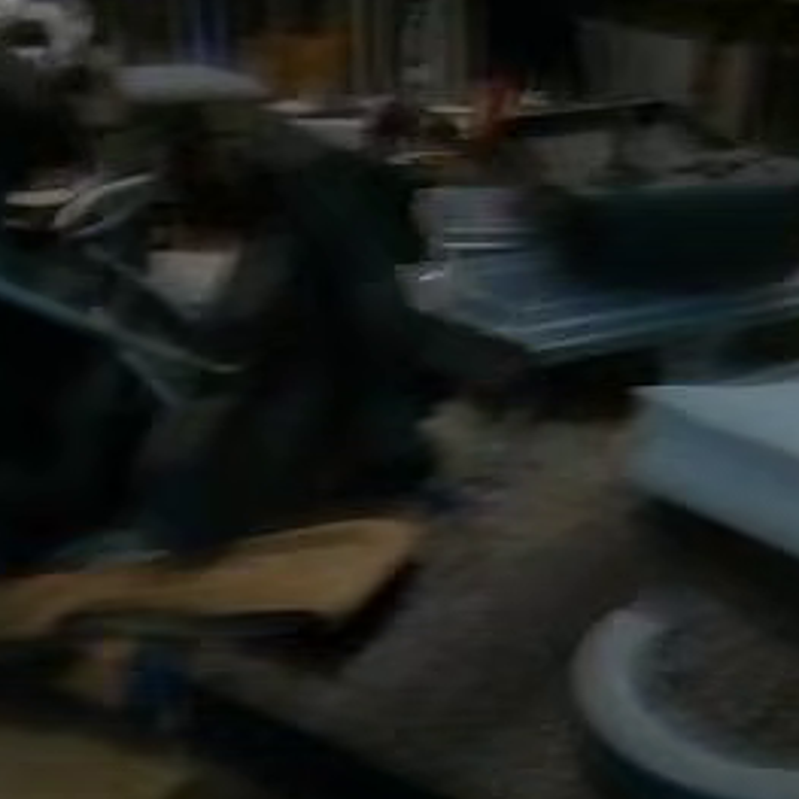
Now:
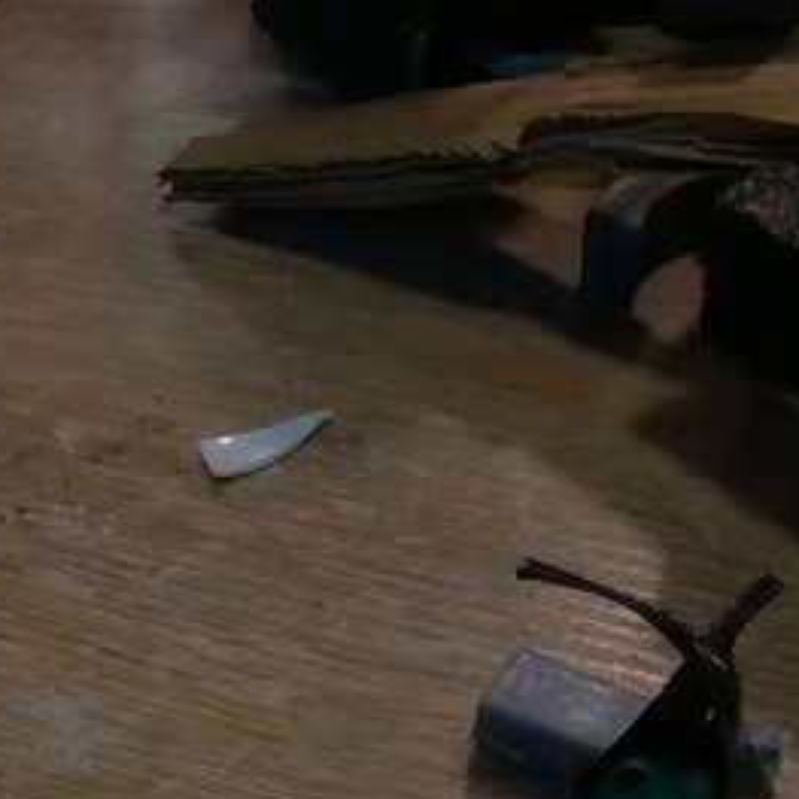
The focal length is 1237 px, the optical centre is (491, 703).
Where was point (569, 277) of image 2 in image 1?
[114, 705]
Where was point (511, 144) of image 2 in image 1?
[48, 630]
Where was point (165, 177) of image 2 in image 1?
out of view
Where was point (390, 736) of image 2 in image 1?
out of view
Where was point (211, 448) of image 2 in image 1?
out of view
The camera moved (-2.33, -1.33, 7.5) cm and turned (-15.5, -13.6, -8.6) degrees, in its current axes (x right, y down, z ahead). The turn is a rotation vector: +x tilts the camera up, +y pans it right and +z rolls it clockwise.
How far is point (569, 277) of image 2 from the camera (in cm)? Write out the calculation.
Match in image 1: (114, 705)
Lens distortion: small
Corrected for the turn = (114, 705) rotated by (15.5, 13.6, 8.6) degrees = (440, 334)
Parallax in x = 440 - 569 = -129 px
Pixels from centre = 440 - 491 = -51 px
Depth = (focal length * move right - pixels from centre * move ahead) / parallax = (1237 * (-2.33) - (-51) * 7.5) / (-129) = (-2882.21 - (-382.5)) / (-129) = -2499.71 / (-129) = 19.4 cm
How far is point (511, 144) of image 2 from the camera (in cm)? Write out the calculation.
Match in image 1: (48, 630)
Lens distortion: small
Corrected for the turn = (48, 630) rotated by (15.5, 13.6, 8.6) degrees = (384, 248)
Parallax in x = 384 - 511 = -127 px
Pixels from centre = 384 - 491 = -107 px
Depth = (focal length * move right - pixels from centre * move ahead) / parallax = (1237 * (-2.33) - (-107) * 7.5) / (-127) = (-2882.21 - (-802.5)) / (-127) = -2079.71 / (-127) = 16.4 cm
